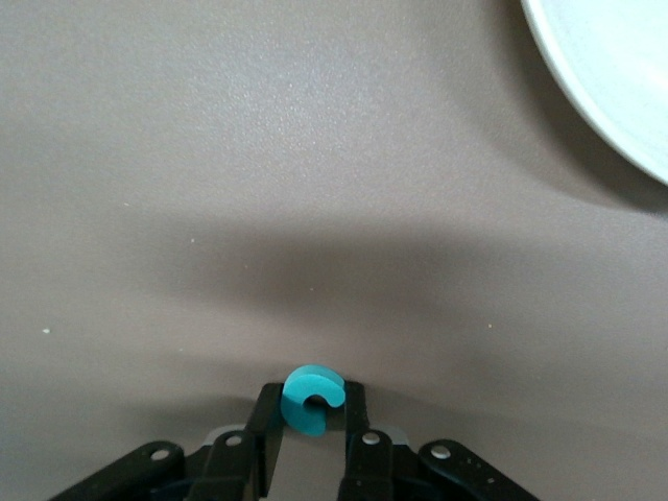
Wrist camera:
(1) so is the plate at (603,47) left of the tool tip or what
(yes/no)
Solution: No
